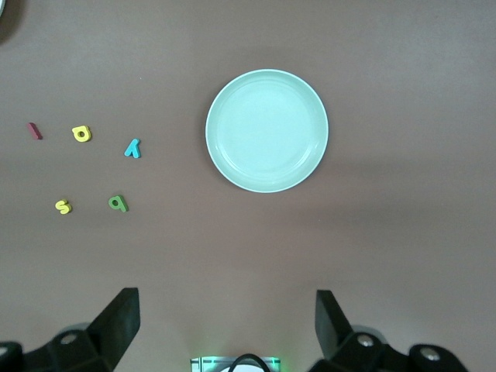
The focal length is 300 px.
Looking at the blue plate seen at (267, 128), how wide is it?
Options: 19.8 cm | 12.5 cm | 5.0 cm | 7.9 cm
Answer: 19.8 cm
